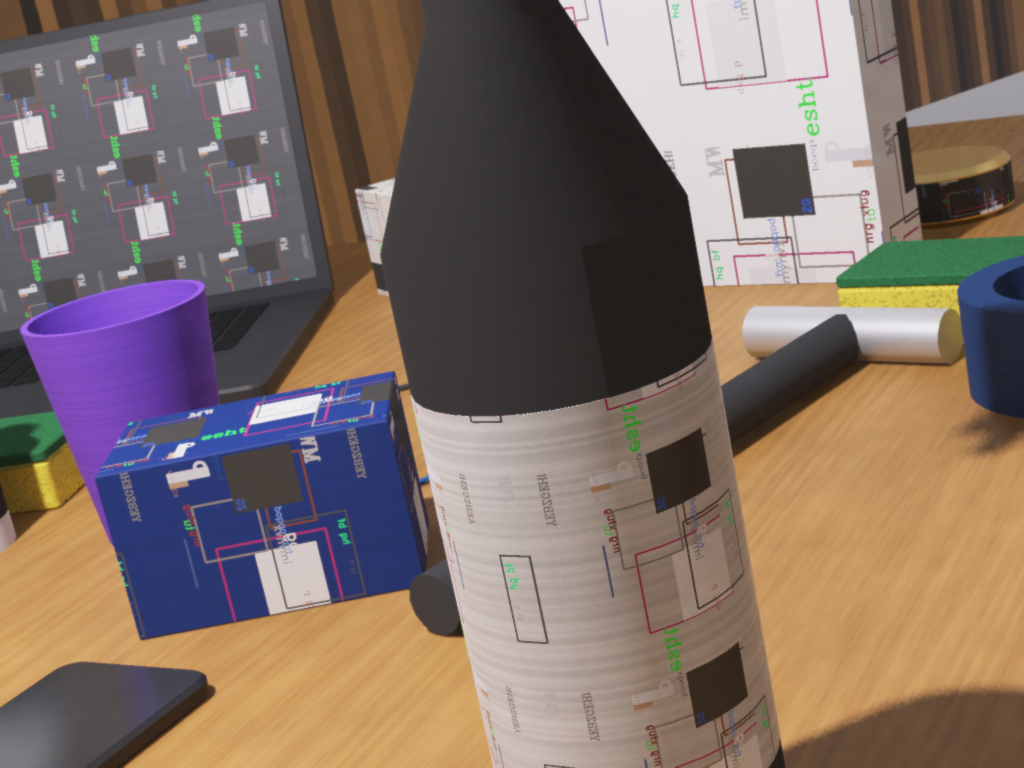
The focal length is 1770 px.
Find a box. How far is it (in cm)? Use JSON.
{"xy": [265, 506], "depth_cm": 70.3}
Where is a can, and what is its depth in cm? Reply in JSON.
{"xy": [962, 184], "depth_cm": 109.4}
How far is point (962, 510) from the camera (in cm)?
68.1
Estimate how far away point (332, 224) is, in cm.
446.7
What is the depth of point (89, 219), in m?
1.25
